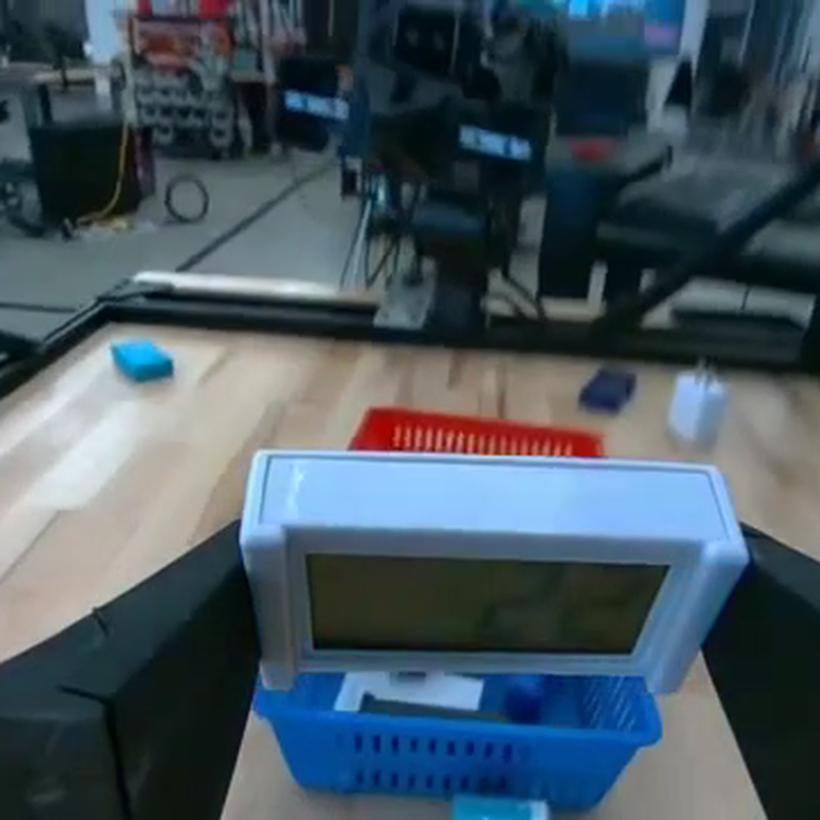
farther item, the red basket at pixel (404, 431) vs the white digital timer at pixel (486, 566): The red basket.
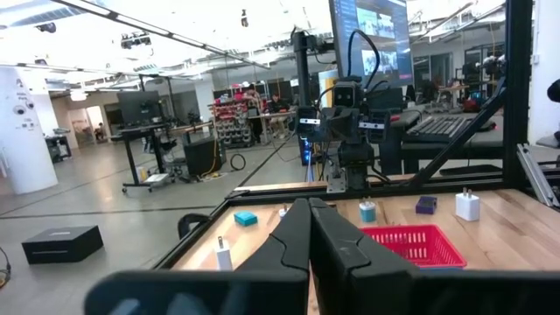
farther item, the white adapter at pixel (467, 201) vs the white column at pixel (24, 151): The white column.
